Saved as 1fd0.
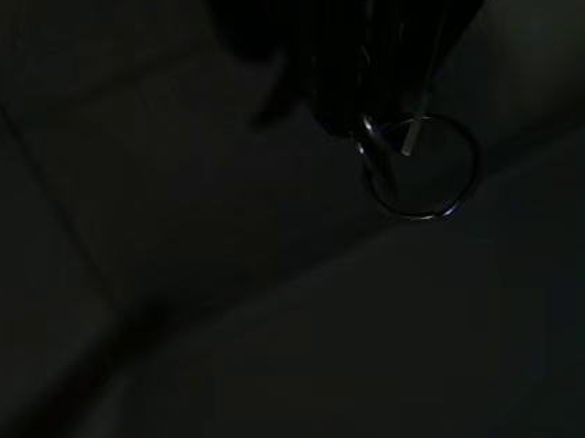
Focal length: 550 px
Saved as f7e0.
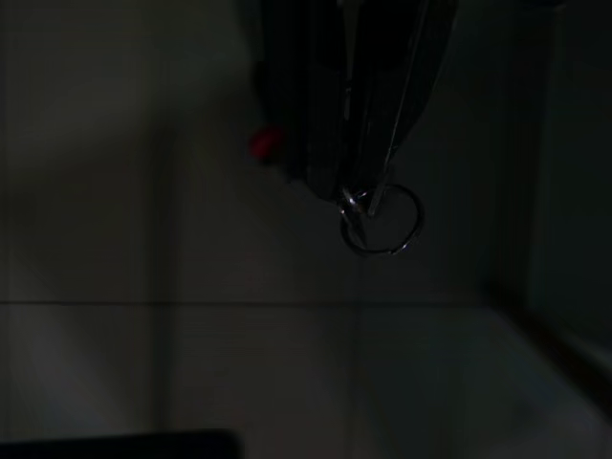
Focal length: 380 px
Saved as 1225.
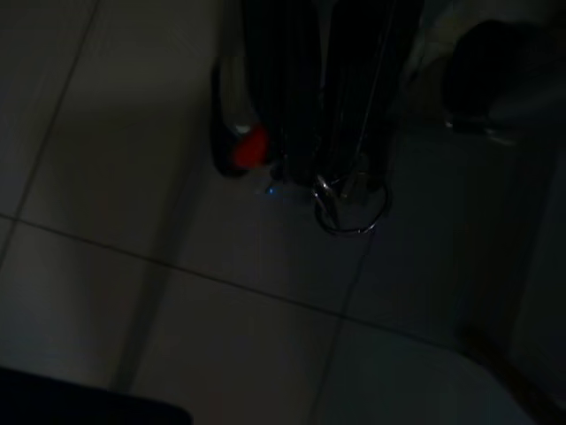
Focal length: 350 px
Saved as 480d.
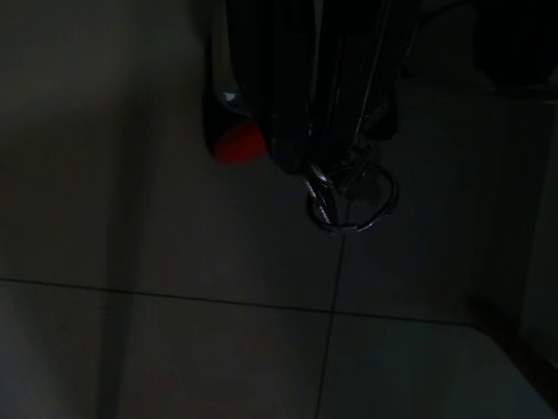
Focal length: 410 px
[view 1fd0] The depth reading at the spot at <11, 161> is 62.0 centimetres.
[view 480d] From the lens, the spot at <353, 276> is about 70.4 centimetres away.
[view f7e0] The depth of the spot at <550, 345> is 54.3 centimetres.
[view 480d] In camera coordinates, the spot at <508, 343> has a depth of 62.0 centimetres.
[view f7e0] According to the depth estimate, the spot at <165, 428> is 68.3 centimetres from the camera.
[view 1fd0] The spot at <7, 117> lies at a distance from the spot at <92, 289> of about 22.2 centimetres.
